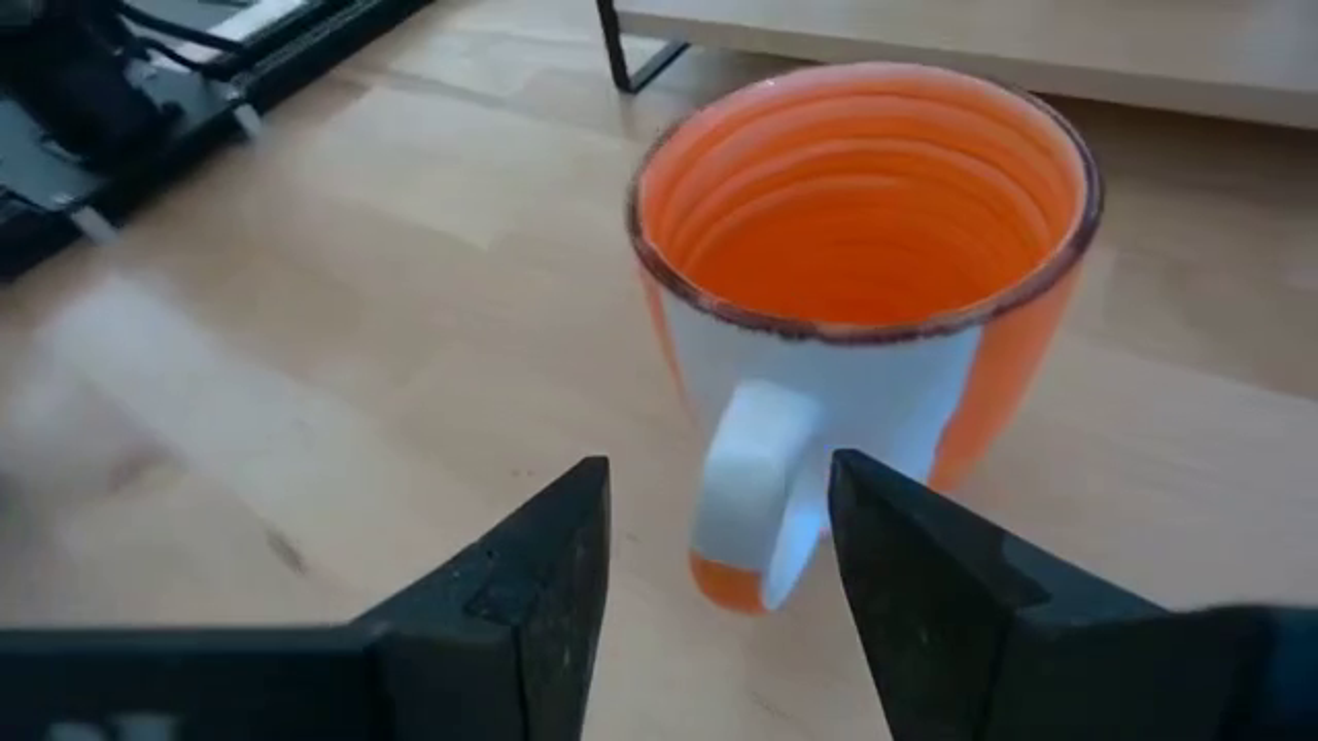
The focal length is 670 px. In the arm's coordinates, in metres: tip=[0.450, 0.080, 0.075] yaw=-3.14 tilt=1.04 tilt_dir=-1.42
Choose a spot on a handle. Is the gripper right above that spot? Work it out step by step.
Handle: at (752, 484)
Going straight down, the gripper lands at: (727, 500)
Offset right in the image ≈ 0.005 m
Offset up in the image ≈ 0.002 m
Image right, in the arm's axes = (cos(yaw), sin(yaw)) = (cos(-3.14), sin(-3.14)) = (-1.000, -0.002)
Image up, in the arm's axes = (-sin(yaw), cos(yaw)) = (0.002, -1.000)
Move = offset right × image right + offset up × image up = 0.005 × (-1.000, -0.002) + 0.002 × (0.002, -1.000) = (-0.005, -0.002) m
Goal = tip + move = (0.450, 0.080) + (-0.005, -0.002) = (0.445, 0.078) m
Length of the move = √((-0.005)² + (-0.002)²) = 0.005 m
Lined up (within 0.02 m)? 0.005 < 0.02, so yes
